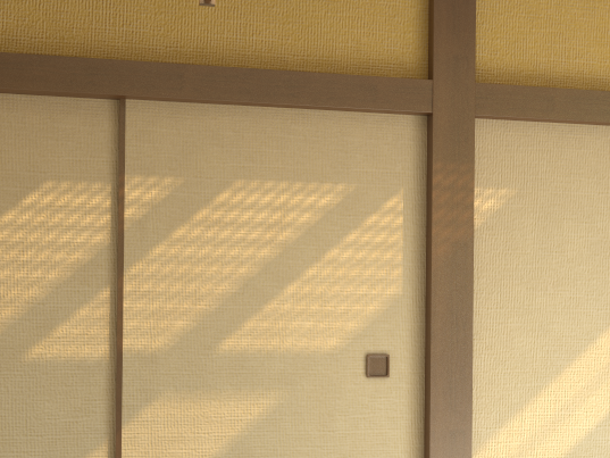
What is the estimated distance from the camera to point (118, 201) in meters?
4.12

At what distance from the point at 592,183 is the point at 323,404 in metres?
1.56

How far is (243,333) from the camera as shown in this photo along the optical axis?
4.17m

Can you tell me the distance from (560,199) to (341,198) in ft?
3.28

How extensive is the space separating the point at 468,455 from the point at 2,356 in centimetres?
195

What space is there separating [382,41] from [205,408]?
1722mm

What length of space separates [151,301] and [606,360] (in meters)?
2.02

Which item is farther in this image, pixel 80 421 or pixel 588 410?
pixel 588 410

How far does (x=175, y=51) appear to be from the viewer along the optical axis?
13.8 ft

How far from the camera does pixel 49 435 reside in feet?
13.2

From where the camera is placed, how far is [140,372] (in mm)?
4086

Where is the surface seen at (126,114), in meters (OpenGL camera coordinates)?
(-0.72, 0.46, -4.16)

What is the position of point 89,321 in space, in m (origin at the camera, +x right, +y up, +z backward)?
(-0.87, -0.37, -4.09)

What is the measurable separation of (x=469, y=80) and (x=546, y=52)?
43 centimetres

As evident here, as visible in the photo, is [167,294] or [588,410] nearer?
[167,294]

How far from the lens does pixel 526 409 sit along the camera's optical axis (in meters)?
4.36

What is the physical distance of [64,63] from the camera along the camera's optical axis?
4054mm

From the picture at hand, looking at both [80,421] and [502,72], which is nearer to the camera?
[80,421]

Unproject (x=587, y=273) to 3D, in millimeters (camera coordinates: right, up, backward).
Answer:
(1268, -197, -4452)

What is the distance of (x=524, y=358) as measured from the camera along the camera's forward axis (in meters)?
4.37

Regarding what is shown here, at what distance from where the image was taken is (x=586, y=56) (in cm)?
452
